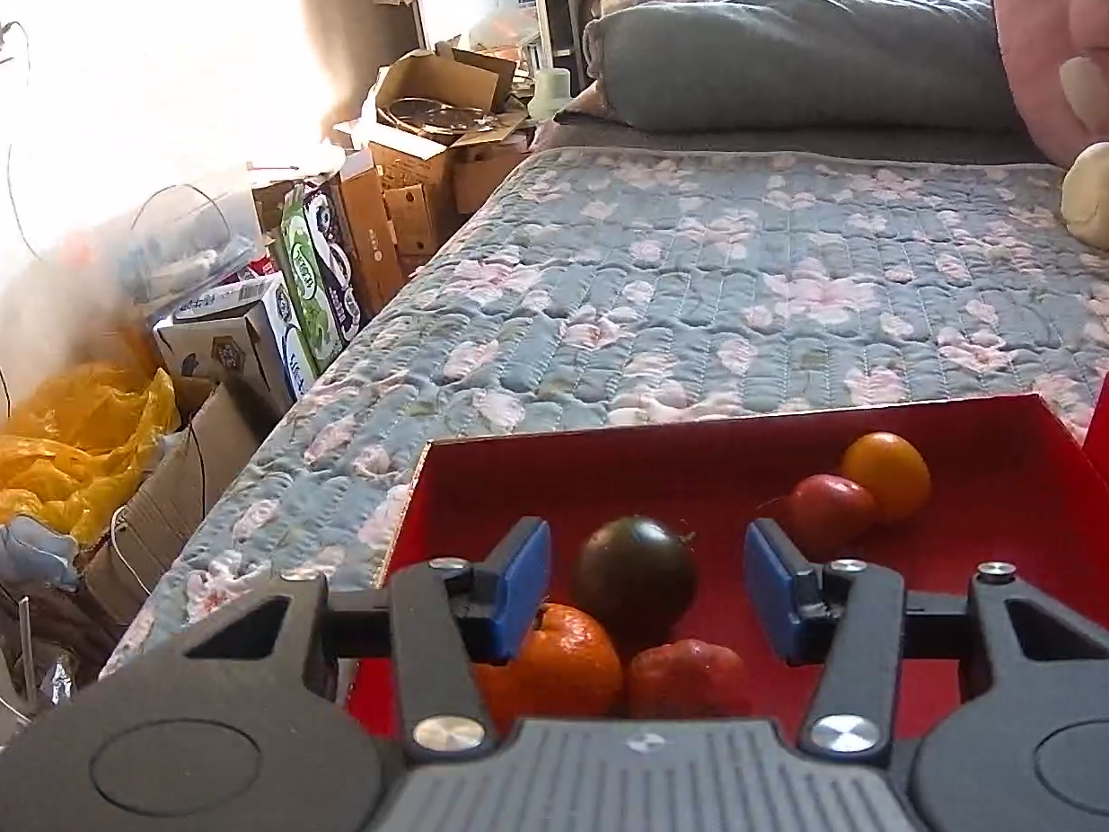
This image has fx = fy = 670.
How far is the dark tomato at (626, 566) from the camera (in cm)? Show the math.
Real span ~ 3.6 cm
Opposite edges: (594, 532), (677, 622)
Apparent span = sqrt((677 - 594)**2 + (622 - 532)**2) = 122 px
Depth = focal length * real span / apparent span = 670 * 3.6 / 122 = 19.8 cm
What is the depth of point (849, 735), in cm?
6.0
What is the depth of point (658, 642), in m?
0.186
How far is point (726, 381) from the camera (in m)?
0.315
